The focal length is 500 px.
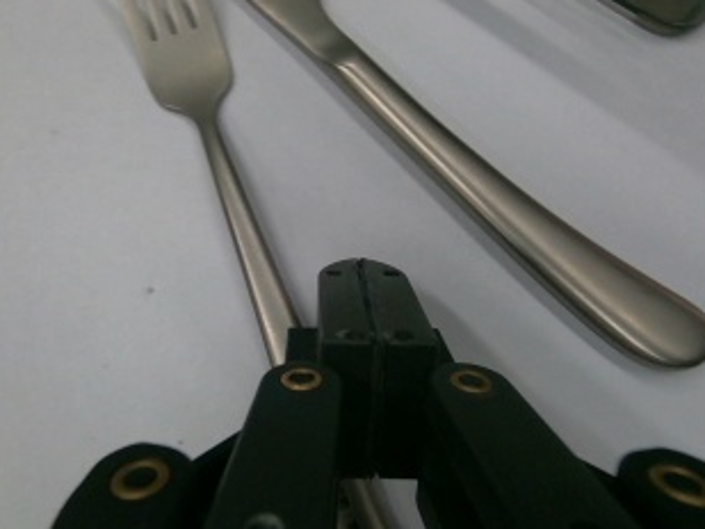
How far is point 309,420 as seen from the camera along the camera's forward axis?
6.2 cm

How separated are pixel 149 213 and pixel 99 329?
0.03m

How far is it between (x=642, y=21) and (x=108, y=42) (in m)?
0.15

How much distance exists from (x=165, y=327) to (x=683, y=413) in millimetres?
111

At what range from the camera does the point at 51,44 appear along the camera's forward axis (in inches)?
5.18

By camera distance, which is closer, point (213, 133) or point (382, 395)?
point (382, 395)

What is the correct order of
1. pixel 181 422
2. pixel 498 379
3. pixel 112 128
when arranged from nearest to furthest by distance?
pixel 498 379 < pixel 181 422 < pixel 112 128

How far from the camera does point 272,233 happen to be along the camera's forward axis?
11.7 cm

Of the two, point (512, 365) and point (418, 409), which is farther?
point (512, 365)

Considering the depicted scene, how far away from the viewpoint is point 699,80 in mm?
133

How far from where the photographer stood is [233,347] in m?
0.11

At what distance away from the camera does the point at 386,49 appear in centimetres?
13.4

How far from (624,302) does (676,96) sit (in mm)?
58

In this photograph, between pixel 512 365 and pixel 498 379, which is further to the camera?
pixel 512 365

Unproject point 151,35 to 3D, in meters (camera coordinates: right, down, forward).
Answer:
(-0.056, -0.064, 0.133)

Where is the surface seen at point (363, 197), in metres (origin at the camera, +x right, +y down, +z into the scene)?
(0.002, -0.016, 0.120)

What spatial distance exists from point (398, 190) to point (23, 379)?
0.316 ft

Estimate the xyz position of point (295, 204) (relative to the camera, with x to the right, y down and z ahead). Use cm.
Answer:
(-1.4, -1.5, 11.9)

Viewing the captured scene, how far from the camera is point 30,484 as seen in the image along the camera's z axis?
3.85 inches

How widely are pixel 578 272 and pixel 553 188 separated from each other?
21mm

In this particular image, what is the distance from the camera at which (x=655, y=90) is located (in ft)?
0.43

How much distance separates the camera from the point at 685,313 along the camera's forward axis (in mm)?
111

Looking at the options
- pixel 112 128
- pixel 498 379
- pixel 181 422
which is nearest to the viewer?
pixel 498 379
